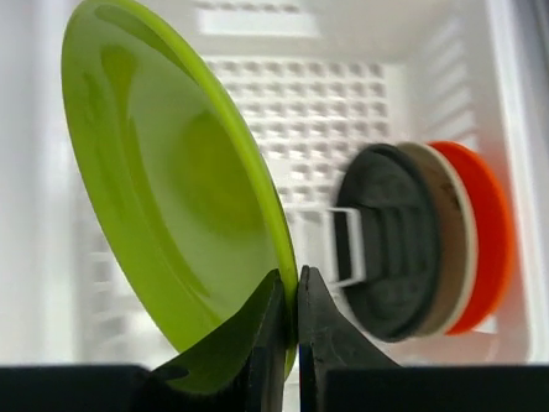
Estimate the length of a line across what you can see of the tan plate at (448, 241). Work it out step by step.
True span ≈ 12.4 cm
Opposite edges: (434, 150), (450, 328)
Span in the image = √((450 − 434)² + (328 − 150)²) = 179 px
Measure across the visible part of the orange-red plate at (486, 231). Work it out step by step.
True span ≈ 11.9 cm
Opposite edges: (468, 149), (485, 318)
Span in the image = √((485 − 468)² + (318 − 149)²) = 170 px
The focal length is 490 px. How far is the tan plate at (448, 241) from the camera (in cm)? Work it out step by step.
Distance = focal length × true span / span in the image = 490 × 12.4 / 179 = 33.9 cm
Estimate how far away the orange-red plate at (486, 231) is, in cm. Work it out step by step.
Distance = focal length × true span / span in the image = 490 × 11.9 / 170 = 34.3 cm
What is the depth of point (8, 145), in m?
0.402
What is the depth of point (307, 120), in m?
0.454
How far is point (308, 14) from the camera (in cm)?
44.6
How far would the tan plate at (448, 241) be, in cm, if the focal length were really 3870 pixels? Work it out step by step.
Distance = focal length × true span / span in the image = 3870 × 12.4 / 179 = 268.1 cm
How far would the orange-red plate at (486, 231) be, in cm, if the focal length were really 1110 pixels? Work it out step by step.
Distance = focal length × true span / span in the image = 1110 × 11.9 / 170 = 77.7 cm
